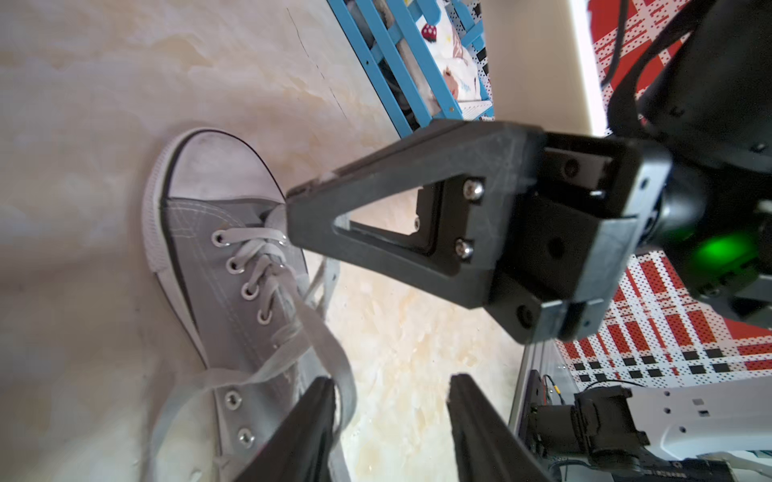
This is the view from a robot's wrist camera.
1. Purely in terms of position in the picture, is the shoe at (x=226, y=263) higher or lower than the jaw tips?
higher
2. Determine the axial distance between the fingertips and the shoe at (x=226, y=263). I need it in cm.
6.5 centimeters
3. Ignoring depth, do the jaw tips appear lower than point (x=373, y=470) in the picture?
no
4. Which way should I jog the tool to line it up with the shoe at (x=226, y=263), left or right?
left
